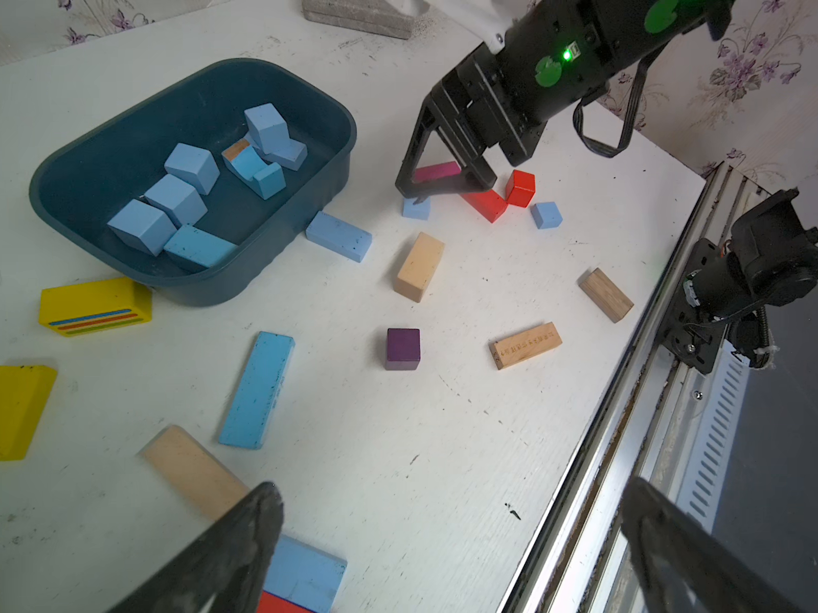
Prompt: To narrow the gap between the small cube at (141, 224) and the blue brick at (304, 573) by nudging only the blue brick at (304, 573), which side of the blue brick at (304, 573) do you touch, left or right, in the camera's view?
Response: right

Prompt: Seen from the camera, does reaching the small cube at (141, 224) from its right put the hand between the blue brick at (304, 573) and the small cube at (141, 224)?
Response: yes

